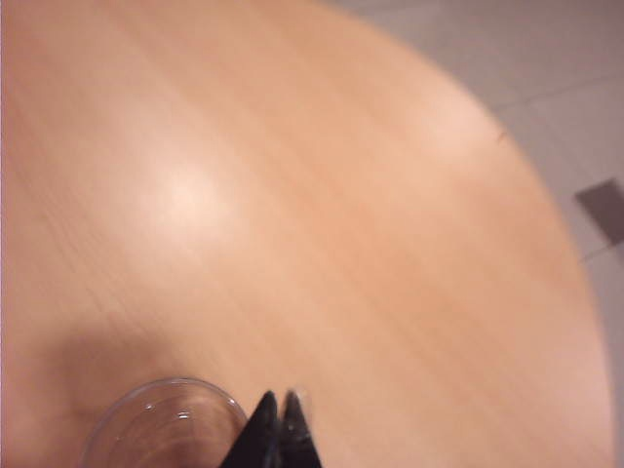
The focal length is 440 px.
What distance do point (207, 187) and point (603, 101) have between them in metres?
1.895

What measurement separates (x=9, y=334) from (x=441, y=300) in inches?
13.68

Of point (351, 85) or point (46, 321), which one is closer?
point (46, 321)

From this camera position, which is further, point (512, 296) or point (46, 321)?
point (512, 296)

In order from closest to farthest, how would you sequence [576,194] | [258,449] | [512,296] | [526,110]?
[258,449]
[512,296]
[576,194]
[526,110]

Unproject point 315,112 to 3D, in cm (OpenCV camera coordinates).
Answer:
(-0.3, -12.9, 47.6)

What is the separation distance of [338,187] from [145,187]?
18.0cm

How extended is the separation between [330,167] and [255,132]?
84mm

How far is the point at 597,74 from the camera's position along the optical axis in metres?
1.846

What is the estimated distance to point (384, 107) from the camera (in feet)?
1.625

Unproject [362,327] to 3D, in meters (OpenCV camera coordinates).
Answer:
(0.038, 0.080, 0.375)

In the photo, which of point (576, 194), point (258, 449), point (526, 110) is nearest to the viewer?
point (258, 449)

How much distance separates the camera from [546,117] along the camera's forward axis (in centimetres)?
167.7

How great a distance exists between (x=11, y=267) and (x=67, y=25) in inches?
10.96

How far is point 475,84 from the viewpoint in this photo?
1707 millimetres

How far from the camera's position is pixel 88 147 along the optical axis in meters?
0.413

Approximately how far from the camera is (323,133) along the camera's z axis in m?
0.465

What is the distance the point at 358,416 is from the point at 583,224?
1397mm

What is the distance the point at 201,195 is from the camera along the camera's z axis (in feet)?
1.342

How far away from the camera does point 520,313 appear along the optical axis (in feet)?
1.325

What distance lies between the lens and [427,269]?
1.346 feet

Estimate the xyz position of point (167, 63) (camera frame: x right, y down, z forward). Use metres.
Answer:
(-0.160, -0.179, 0.474)
